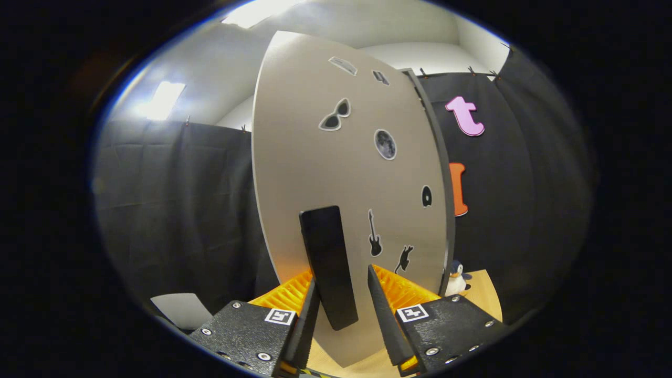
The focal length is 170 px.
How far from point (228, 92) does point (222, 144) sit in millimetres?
1703

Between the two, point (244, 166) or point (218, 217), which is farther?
point (244, 166)

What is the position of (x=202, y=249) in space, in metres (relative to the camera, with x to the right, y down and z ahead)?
(-0.764, 0.341, 0.677)

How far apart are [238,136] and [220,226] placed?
0.74 meters

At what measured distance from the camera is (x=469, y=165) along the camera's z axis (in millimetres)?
651

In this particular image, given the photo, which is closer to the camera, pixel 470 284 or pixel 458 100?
pixel 470 284

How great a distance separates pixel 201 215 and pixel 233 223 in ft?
0.75

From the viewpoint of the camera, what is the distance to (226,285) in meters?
0.72

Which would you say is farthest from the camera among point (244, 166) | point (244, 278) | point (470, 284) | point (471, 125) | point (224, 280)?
point (244, 166)

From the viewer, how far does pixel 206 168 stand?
79.4 centimetres

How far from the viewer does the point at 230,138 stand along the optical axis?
975 millimetres

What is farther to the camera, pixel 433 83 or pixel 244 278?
pixel 244 278

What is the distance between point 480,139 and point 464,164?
18.1 cm

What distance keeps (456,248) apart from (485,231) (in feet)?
0.61

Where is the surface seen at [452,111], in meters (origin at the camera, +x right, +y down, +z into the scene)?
(0.584, -0.511, 0.654)

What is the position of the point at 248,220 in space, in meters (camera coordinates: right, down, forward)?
(-0.616, 0.189, 1.014)

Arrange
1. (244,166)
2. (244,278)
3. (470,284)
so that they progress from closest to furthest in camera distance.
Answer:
(470,284) < (244,278) < (244,166)

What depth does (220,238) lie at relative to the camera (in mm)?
806

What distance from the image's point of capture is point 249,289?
853mm

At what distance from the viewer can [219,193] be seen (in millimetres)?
861

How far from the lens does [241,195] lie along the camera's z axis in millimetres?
1005

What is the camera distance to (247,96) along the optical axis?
72.88 inches

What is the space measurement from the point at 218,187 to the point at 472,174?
140.2 centimetres
